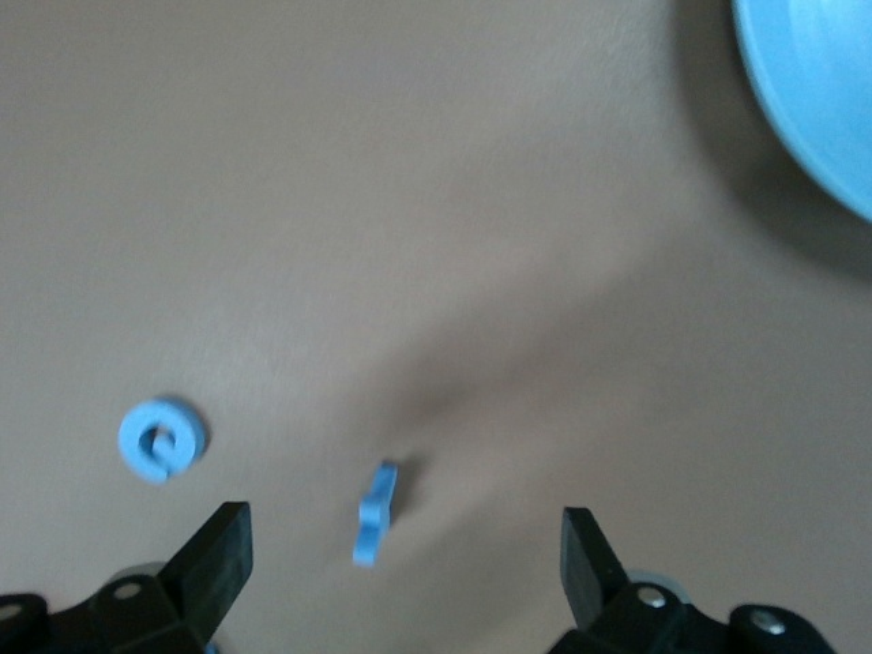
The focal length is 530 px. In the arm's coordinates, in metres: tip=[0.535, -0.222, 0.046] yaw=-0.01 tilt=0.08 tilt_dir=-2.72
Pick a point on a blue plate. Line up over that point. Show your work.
Blue plate: at (807, 48)
Spot straight below the gripper: (423, 470)
Gap right in the image ≈ 0.134 m
Gap up in the image ≈ 0.153 m
Image right, in the arm's axes = (cos(yaw), sin(yaw)) = (cos(-0.01), sin(-0.01)) = (1.000, -0.010)
Image up, in the arm's axes = (-sin(yaw), cos(yaw)) = (0.010, 1.000)
Move = gap right * image right + gap up * image up = 0.134 * (1.000, -0.010) + 0.153 * (0.010, 1.000) = (0.136, 0.152) m
Goal = tip + move = (0.535, -0.222) + (0.136, 0.152) = (0.671, -0.070) m
Distance to move = sqrt(0.136^2 + 0.152^2) = 0.204 m
Lined up to begin with (within 0.02 m)? 0.204 >= 0.02, so no
